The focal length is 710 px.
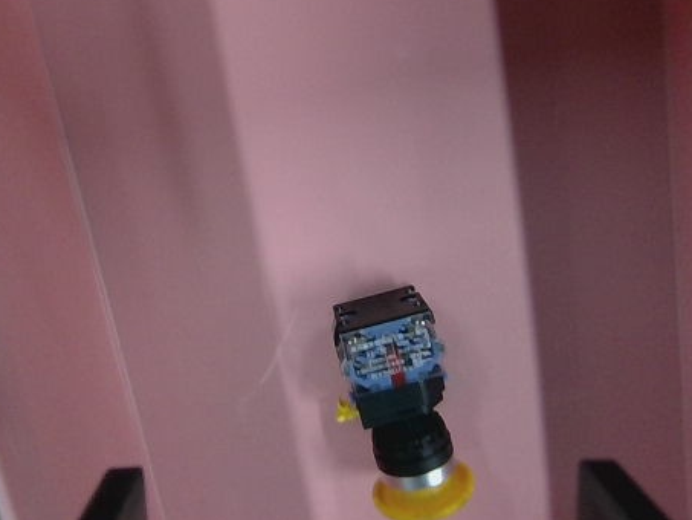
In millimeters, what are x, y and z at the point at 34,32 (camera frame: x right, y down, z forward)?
(-104, -76, 227)

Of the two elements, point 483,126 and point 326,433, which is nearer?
point 483,126

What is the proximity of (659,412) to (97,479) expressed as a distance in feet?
0.724

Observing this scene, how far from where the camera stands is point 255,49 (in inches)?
9.49

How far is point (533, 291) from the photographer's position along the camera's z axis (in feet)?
0.916

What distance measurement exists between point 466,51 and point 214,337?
13.9cm

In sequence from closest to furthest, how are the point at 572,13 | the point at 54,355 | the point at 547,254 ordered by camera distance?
the point at 54,355, the point at 572,13, the point at 547,254

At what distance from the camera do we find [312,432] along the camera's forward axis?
28.4 cm

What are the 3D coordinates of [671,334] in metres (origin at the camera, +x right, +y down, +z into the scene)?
(0.129, 0.029, 0.292)

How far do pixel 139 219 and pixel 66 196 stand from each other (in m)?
0.026

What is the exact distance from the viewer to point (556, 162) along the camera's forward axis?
265mm

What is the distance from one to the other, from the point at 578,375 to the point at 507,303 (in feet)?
0.143

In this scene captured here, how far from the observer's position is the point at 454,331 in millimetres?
280

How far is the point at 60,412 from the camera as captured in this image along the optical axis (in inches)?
8.10

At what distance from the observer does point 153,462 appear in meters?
0.277

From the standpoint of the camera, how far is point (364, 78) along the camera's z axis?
0.249 m

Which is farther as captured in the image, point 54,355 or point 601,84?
point 601,84

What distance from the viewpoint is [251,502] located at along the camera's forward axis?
288 millimetres

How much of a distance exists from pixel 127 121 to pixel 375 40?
9.1 centimetres

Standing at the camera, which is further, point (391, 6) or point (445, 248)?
point (445, 248)

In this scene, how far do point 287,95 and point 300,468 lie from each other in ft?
0.481

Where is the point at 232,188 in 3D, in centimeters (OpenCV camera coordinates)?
(-4.1, -2.6, 25.3)

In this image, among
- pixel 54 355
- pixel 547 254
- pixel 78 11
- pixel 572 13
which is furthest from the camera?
pixel 547 254
